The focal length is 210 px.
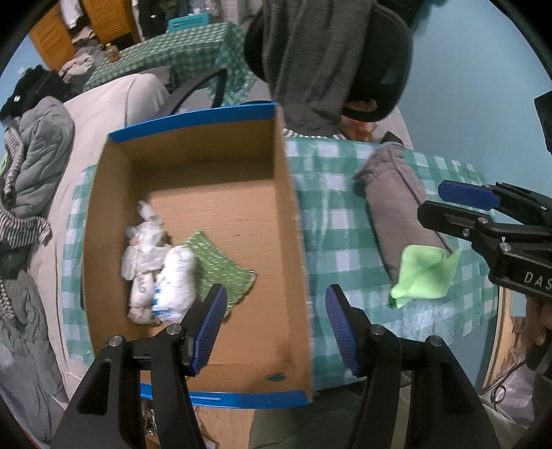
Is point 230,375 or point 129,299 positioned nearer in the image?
point 230,375

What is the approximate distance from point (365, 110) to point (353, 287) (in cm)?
48.9

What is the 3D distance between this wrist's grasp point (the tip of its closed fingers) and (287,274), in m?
0.116

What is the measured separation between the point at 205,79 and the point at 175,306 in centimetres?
55.8

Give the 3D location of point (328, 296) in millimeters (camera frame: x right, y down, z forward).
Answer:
(30, 36, 114)

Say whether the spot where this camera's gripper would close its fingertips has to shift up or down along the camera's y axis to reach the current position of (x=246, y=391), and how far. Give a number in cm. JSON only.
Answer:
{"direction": "down", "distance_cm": 12.0}

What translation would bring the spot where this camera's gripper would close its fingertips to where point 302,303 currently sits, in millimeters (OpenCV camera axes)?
(23, 25, 41)

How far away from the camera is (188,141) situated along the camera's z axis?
0.799 feet

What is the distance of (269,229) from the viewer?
0.930 feet

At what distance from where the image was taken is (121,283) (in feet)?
0.718

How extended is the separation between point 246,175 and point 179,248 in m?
0.140

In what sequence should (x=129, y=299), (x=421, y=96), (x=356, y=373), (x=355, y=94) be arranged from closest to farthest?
(x=356, y=373) → (x=129, y=299) → (x=355, y=94) → (x=421, y=96)

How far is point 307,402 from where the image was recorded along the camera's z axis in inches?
5.52

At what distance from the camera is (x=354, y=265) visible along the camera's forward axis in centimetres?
28.2

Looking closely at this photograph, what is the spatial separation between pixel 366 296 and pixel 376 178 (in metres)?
0.166

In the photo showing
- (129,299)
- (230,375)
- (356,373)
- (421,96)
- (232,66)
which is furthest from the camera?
(232,66)

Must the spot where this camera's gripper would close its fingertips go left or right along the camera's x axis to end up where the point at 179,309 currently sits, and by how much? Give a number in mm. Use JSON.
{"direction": "left", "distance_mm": 105}

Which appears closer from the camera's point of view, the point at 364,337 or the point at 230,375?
the point at 364,337

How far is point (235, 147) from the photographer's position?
0.901 ft

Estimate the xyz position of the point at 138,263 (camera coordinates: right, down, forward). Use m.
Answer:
(-0.171, 0.038, 0.224)

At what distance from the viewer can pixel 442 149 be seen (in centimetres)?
51.9

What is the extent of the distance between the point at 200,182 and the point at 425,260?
1.097ft

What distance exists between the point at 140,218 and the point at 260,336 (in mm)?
243

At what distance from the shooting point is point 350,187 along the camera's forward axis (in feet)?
1.009

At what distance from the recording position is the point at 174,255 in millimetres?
223

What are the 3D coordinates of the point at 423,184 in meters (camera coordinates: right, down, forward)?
(0.281, -0.092, 0.323)

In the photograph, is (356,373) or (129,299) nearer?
(356,373)
